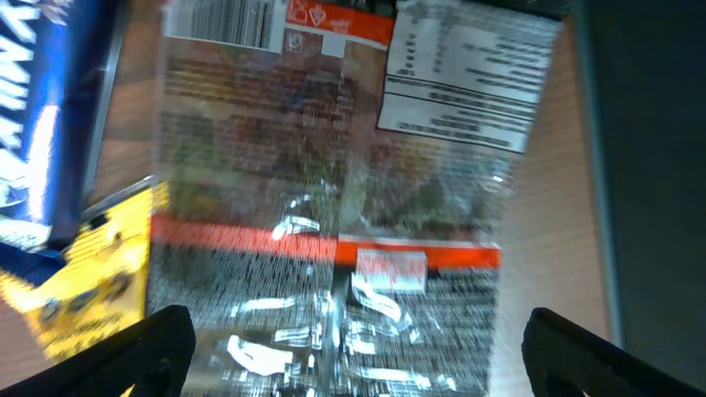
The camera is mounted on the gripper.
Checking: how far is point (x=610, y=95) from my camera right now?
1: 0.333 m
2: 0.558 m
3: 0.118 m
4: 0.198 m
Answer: 3
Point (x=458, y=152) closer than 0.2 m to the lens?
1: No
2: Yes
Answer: 2
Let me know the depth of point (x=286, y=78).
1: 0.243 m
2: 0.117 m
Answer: 2
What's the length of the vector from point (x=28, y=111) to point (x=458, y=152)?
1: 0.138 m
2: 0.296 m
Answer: 1
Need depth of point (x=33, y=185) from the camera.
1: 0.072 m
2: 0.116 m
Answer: 2
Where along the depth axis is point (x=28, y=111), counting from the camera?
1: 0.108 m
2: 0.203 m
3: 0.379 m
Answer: 1
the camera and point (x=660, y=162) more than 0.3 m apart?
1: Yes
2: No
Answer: 2
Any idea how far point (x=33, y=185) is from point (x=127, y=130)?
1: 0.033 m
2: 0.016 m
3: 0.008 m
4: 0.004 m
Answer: 1
